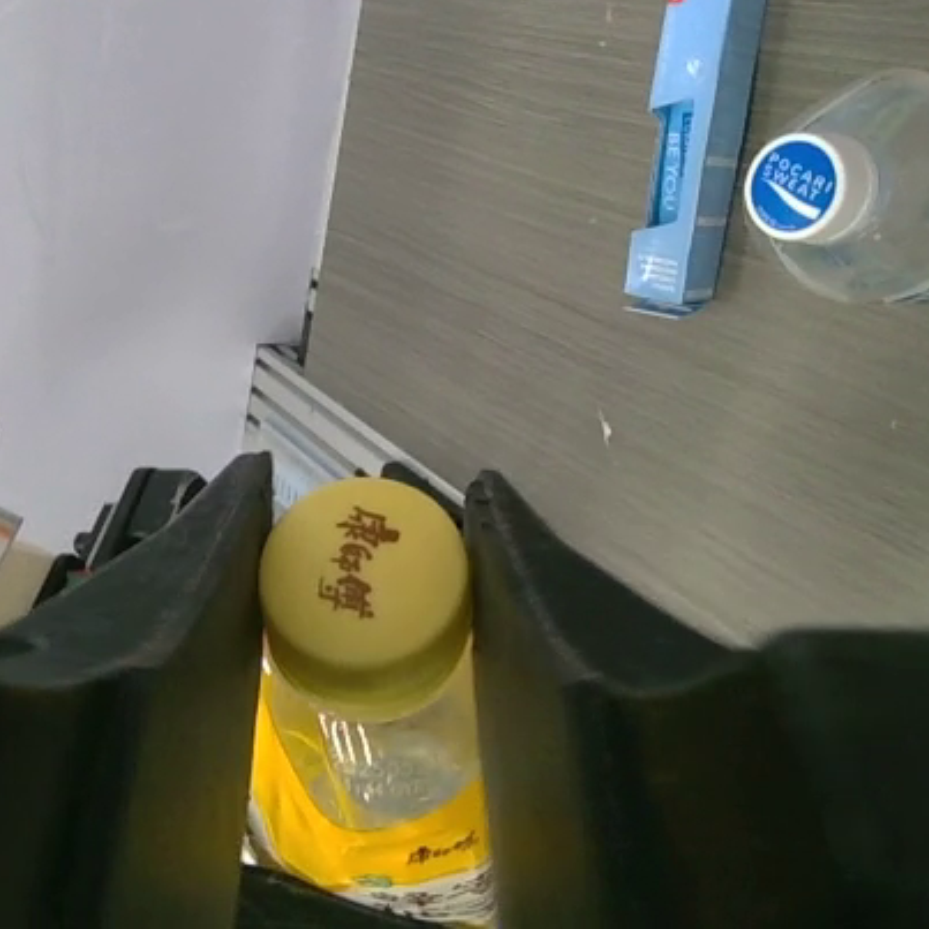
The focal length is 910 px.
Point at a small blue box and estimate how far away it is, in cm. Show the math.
Pixel: (713, 17)
Endpoints: (657, 140), (738, 154)
Apparent size = √((738 - 657)² + (154 - 140)²) = 82 px
Actual size ≈ 4.3 cm
Distance from the camera = focal length · actual size / apparent size = 910 · 4.3 / 82 = 47.7 cm
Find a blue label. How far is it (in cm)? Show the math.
Pixel: (794, 180)
Endpoints: (794, 139), (794, 231)
Apparent size = 231 - 139 = 92 px
Actual size ≈ 2.5 cm
Distance from the camera = focal length · actual size / apparent size = 910 · 2.5 / 92 = 24.7 cm
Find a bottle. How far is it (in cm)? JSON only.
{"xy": [918, 190], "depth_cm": 24.7}
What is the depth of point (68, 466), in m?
0.794
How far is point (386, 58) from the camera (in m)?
0.679
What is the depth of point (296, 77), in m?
0.771
